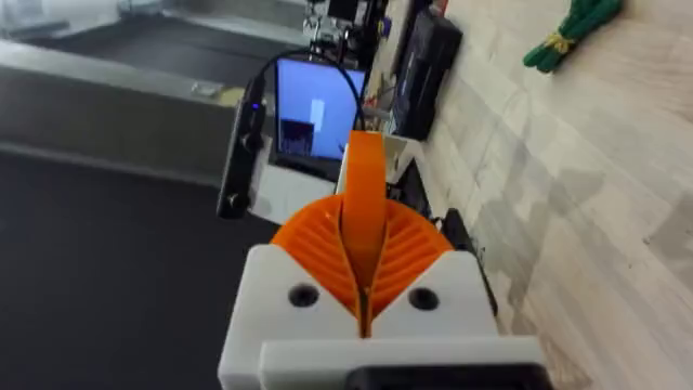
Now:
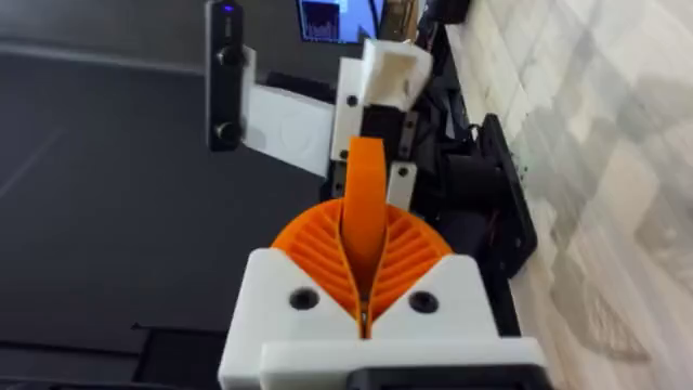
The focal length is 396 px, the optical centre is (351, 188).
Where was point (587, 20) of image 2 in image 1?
[521, 134]
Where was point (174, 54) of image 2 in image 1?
[146, 157]
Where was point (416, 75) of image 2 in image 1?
[405, 153]
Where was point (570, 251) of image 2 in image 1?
[524, 310]
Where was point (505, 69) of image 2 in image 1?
[462, 173]
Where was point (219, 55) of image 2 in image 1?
[242, 139]
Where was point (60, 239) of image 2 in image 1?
out of view
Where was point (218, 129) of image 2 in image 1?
[230, 198]
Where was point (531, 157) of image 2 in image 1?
[487, 239]
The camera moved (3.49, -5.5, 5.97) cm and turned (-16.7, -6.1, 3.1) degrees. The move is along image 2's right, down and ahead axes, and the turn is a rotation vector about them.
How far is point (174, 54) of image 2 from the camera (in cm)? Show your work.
Match in image 1: (146, 157)
Lens distortion: small
Corrected for the turn = (146, 157) rotated by (16.7, 6.1, -3.1) degrees = (182, 50)
Shift in x = 182 - 174 = 8 px, too small to triangulate
Estimated depth ~ 342.2 cm
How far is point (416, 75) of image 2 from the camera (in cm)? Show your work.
Match in image 1: (405, 153)
Lens distortion: small
Corrected for the turn = (405, 153) rotated by (16.7, 6.1, -3.1) degrees = (449, 23)
Shift in y = 23 - 75 = -52 px
Pixels from centre = 23 - 188 = -165 px
Depth = (focal length * move down - pixels from centre * move ahead) / shift = (396 * (-5.5) - (-165) * 5.97) / (-52) = (-2178 - (-985.05)) / (-52) = -1192.95 / (-52) = 22.9 cm
